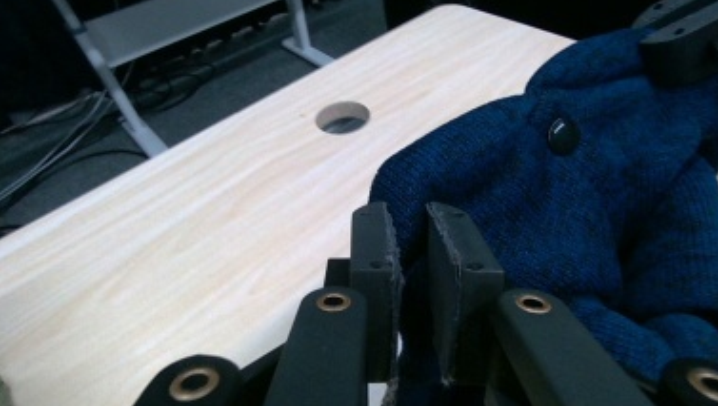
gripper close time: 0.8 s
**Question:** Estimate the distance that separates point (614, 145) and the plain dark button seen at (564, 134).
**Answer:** 1 inch.

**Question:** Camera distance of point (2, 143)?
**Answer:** 63 inches.

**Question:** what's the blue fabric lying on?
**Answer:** the blue fabric is lying on the light wood table.

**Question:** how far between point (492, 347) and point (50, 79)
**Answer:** 82 inches.

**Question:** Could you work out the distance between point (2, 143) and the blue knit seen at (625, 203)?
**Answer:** 82 inches.

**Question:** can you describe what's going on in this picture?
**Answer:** a dark gripper is reaching over a light wood tabletop where a bunched-up blue knit fabric is lying. there's a round hole in the table, and some cables and a pale metal frame can be seen on the dark floor behind it.

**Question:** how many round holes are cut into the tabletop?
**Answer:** just one

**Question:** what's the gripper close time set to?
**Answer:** 0.8 s

